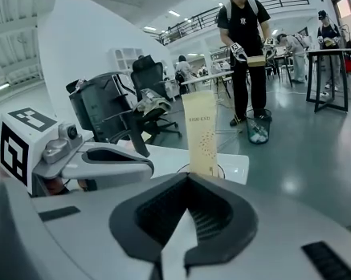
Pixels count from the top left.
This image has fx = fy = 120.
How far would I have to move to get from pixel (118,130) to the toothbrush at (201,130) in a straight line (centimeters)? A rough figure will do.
157 cm
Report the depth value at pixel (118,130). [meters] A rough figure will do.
1.54 m
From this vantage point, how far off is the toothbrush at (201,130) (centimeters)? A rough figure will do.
17 cm
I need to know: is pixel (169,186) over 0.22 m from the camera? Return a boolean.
false
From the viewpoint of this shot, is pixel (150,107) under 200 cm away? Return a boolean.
true
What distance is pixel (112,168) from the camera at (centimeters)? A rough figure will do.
14 cm
